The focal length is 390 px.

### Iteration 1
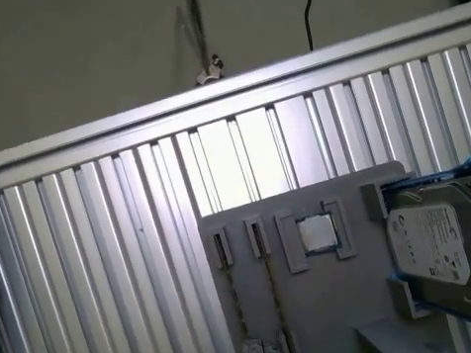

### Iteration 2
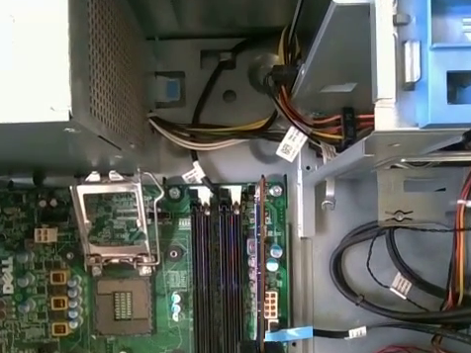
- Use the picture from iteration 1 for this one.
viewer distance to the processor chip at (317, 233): 36.8 cm
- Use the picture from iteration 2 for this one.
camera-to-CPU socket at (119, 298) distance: 28.1 cm
